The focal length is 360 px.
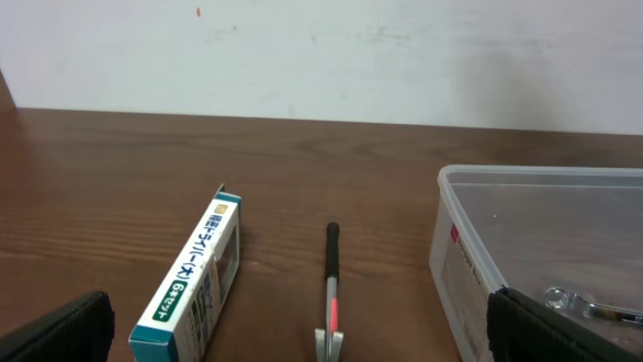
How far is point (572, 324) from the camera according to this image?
7.2 cm

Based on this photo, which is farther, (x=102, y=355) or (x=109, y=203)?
(x=109, y=203)

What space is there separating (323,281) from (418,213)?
0.15 meters

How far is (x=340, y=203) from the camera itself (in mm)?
419

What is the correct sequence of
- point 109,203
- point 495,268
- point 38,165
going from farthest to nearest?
1. point 38,165
2. point 109,203
3. point 495,268

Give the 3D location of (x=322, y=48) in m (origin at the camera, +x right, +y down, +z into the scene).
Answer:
(0.000, -0.200, 0.540)

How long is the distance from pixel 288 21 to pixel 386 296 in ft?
1.34

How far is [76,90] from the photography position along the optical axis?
1.967 feet

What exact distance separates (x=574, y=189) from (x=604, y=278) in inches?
3.79

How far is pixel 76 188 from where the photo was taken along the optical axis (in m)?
0.42

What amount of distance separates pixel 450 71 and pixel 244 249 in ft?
1.36

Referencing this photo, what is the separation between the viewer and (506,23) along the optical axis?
509 millimetres

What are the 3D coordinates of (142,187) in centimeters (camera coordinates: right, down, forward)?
(-22.0, 0.7, 43.0)

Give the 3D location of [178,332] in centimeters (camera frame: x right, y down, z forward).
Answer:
(-8.0, 8.4, 19.4)

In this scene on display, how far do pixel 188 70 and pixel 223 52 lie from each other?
70 mm

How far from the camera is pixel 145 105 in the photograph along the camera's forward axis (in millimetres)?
609

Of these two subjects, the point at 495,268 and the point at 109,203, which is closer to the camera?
the point at 495,268

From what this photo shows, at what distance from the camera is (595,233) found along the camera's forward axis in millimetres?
344

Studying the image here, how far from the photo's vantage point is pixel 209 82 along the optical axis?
1.901ft

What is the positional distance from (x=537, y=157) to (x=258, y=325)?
47.0 centimetres

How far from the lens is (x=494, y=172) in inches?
11.59

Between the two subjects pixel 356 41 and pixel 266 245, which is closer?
pixel 266 245

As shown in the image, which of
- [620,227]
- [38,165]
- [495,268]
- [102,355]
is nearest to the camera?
[102,355]
